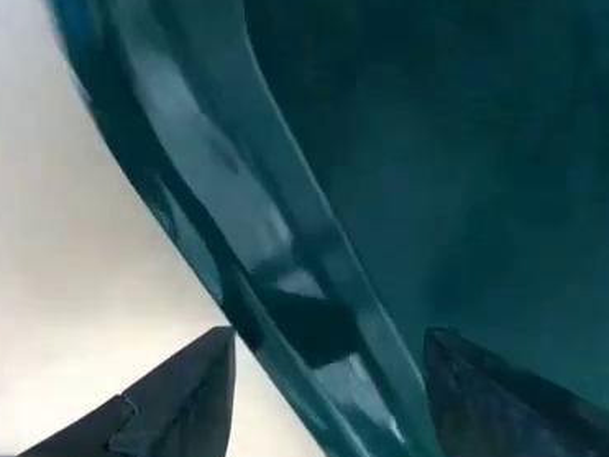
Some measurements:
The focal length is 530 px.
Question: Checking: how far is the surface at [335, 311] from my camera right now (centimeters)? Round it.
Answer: 13 centimeters.

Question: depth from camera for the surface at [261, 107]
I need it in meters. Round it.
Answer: 0.11 meters.

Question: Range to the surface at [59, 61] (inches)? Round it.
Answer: 4 inches.

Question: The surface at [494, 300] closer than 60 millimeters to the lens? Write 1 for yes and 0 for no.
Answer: 0

